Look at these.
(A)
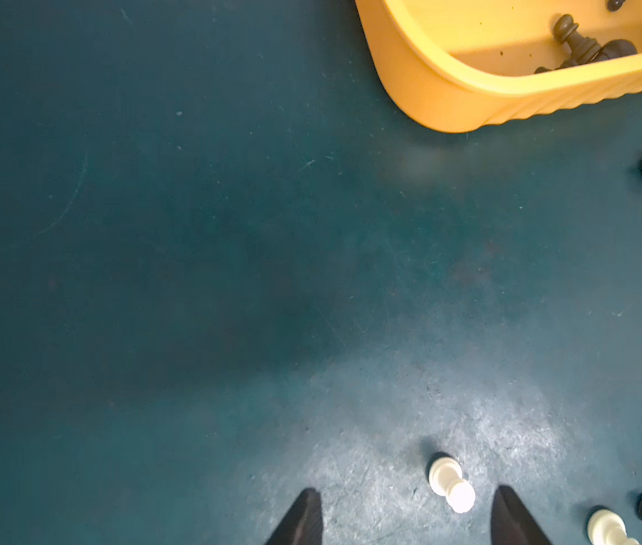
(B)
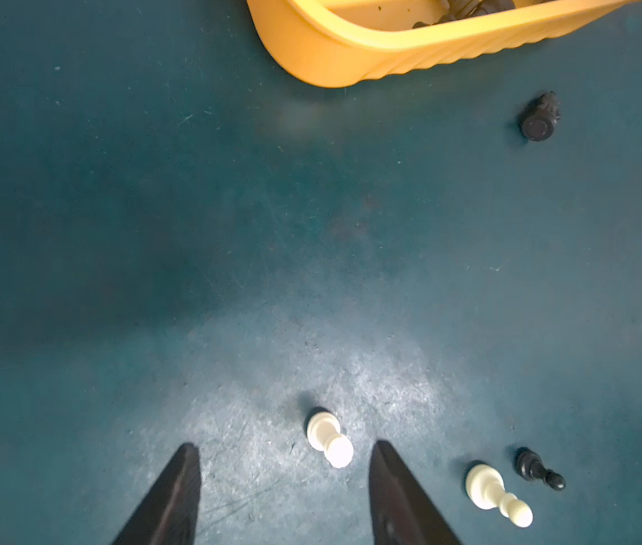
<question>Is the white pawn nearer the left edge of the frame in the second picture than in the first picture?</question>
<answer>yes</answer>
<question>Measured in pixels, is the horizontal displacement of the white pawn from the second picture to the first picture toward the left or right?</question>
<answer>right</answer>
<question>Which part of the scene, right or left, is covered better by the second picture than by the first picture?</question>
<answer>right</answer>
